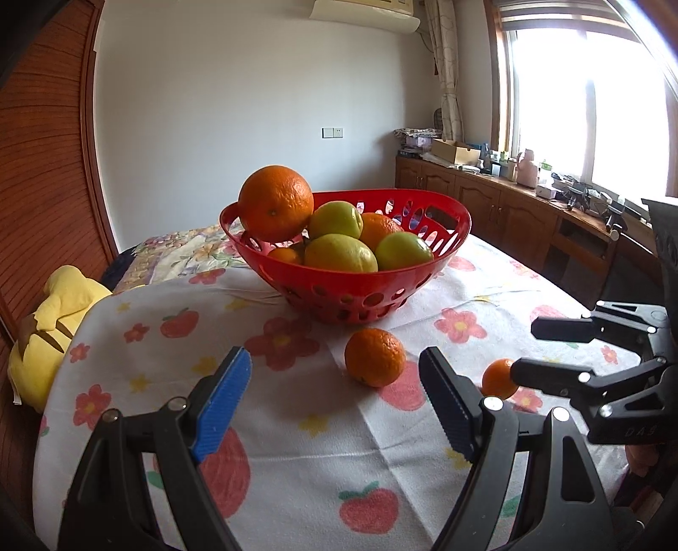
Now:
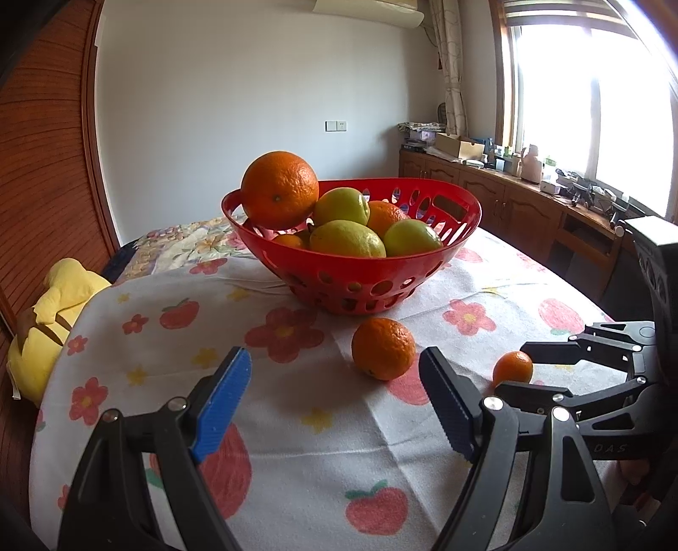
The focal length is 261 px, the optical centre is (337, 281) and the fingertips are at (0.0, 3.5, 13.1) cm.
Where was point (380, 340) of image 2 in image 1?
[371, 349]
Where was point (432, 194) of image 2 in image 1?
[425, 205]
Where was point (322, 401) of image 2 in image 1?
[317, 407]
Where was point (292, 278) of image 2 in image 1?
[287, 291]
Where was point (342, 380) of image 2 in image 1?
[336, 387]
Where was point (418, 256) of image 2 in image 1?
[408, 269]
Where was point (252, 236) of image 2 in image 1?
[249, 251]
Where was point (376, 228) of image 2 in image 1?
[368, 240]
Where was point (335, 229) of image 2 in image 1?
[329, 243]
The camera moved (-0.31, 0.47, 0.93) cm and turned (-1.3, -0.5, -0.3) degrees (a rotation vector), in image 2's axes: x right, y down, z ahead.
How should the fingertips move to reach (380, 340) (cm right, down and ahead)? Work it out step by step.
Match in image 1: (371, 349)
Lens distortion: small
Without the rotation = (371, 349) rotated by (1.3, 0.5, 0.3) degrees = (373, 343)
Parallax in x = 373 - 380 = -7 px, too small to triangulate
Estimated depth: about 16.1 cm
Right of the camera: about 2.7 cm
Down from the camera: about 3.8 cm
Offset = (right, down, depth) - fingertips = (2.7, 3.8, 16.1) - (0.0, 3.5, 13.1) = (2.7, 0.3, 3.0) cm
Between the fingers? no
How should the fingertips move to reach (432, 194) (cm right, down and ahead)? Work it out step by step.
Match in image 1: (425, 205)
Lens distortion: small
Without the rotation = (425, 205) rotated by (1.3, 0.5, 0.3) degrees = (429, 199)
Parallax in y = 199 - 194 = 5 px, too small to triangulate
Estimated depth: about 29.1 cm
Right of the camera: about 11.7 cm
Down from the camera: about -10.6 cm
Offset = (right, down, depth) - fingertips = (11.7, -10.6, 29.1) - (0.0, 3.5, 13.1) = (11.7, -14.1, 16.0) cm
Between the fingers? no
